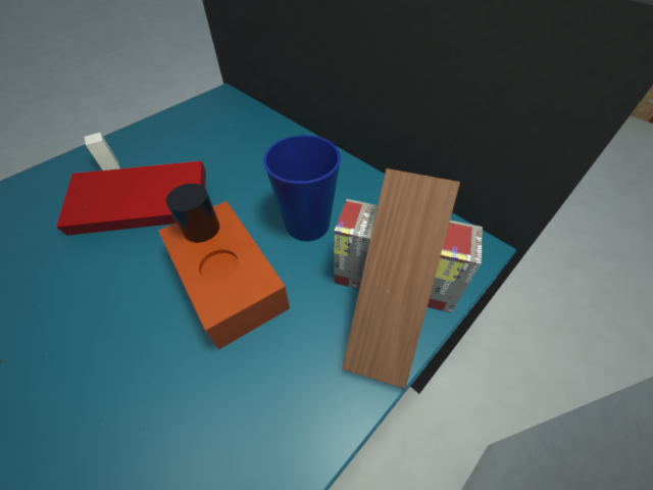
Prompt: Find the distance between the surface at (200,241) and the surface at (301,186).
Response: 12.9 cm

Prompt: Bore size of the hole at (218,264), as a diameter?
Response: 4.1 cm

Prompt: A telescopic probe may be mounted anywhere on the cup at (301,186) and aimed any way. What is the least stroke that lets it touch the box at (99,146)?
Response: 28.3 cm

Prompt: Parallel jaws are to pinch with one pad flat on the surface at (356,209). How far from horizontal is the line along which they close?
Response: 90°

